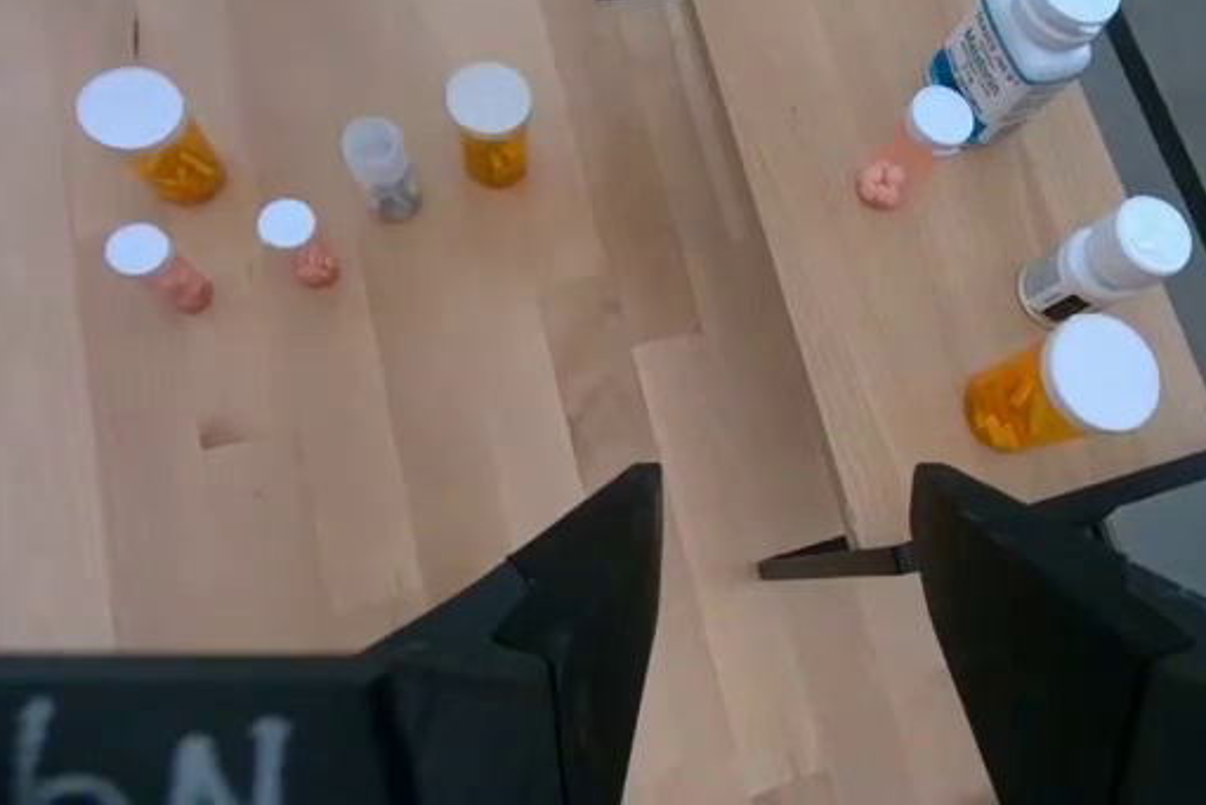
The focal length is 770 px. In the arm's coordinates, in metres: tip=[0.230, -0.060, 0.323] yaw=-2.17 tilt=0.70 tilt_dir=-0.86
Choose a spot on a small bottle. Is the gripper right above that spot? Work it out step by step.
Small bottle: at (1122, 253)
Going straight down, the gripper lands at: (595, 602)
Error right in the picture: about 0.187 m
Error up in the picture: about 0.127 m
Picture right, in the arm's axes = (cos(yaw), sin(yaw)) = (cos(-2.17), sin(-2.17)) = (-0.564, -0.826)
Picture up, in the arm's axes = (-sin(yaw), cos(yaw)) = (0.826, -0.564)
Move = error right * picture right + error up * picture up = 0.187 * (-0.564, -0.826) + 0.127 * (0.826, -0.564) = (-0.001, -0.226) m
Goal = tip + move = (0.230, -0.060) + (-0.001, -0.226) = (0.229, -0.286) m
Distance to move = sqrt((-0.001)^2 + (-0.226)^2) = 0.226 m
Lined up (within 0.02 m)? 0.226 >= 0.02, so no
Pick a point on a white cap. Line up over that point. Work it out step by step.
White cap: at (1100, 376)
Going straight down, the gripper lands at: (595, 602)
Error right in the picture: about 0.161 m
Error up in the picture: about 0.071 m
Picture right, in the arm's axes = (cos(yaw), sin(yaw)) = (cos(-2.17), sin(-2.17)) = (-0.564, -0.826)
Picture up, in the arm's axes = (-sin(yaw), cos(yaw)) = (0.826, -0.564)
Move = error right * picture right + error up * picture up = 0.161 * (-0.564, -0.826) + 0.071 * (0.826, -0.564) = (-0.032, -0.173) m
Goal = tip + move = (0.230, -0.060) + (-0.032, -0.173) = (0.198, -0.233) m
Distance to move = sqrt((-0.032)^2 + (-0.173)^2) = 0.176 m
Lined up to begin with (within 0.02 m)? 0.176 >= 0.02, so no
